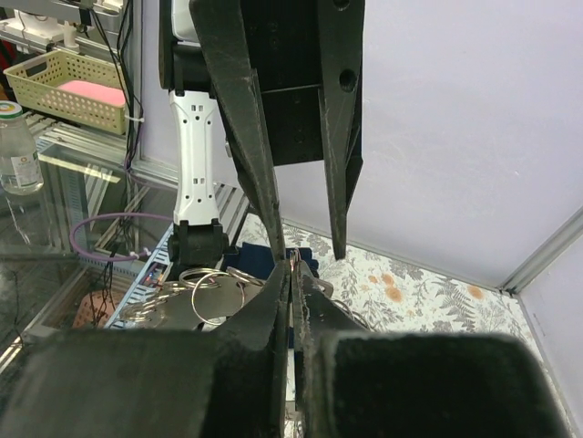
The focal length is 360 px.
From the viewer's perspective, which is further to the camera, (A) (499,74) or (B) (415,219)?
(B) (415,219)

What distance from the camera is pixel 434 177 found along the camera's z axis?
2.600 feet

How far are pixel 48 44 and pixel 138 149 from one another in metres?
0.620

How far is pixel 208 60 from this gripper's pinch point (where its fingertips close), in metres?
0.096

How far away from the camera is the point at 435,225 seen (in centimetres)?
87.0

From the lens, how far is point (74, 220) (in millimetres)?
687

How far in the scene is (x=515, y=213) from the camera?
0.816 metres

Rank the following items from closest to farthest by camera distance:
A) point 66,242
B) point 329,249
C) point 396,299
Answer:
point 66,242
point 396,299
point 329,249

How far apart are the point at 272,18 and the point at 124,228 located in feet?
2.132

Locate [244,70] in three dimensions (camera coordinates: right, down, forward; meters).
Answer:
(-0.022, -0.066, 0.155)

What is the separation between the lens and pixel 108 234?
0.685 meters

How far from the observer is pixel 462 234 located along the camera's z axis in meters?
0.873

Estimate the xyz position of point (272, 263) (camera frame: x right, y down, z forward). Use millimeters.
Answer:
(-43, 78, 698)

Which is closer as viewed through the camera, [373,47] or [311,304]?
[311,304]

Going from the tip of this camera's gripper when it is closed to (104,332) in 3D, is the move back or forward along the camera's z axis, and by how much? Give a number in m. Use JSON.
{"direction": "back", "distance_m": 0.115}

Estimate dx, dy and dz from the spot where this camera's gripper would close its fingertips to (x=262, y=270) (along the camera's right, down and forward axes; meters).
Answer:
(-0.060, 0.071, 0.529)

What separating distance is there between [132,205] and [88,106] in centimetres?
31.3

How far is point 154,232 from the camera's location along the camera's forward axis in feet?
2.363

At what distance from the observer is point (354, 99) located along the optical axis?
0.539 ft

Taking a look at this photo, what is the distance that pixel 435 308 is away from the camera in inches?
30.73

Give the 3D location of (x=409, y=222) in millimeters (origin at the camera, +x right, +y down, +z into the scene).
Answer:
(282, -2, 875)

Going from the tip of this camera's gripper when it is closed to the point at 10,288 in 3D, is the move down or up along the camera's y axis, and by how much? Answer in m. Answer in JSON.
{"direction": "down", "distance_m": 0.083}

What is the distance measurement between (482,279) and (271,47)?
3.184 feet

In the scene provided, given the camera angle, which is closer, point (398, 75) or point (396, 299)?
point (398, 75)

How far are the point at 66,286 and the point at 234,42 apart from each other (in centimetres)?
58.3

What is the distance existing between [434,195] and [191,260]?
0.565 m

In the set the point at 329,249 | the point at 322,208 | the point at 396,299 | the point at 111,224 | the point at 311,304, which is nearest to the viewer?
the point at 311,304
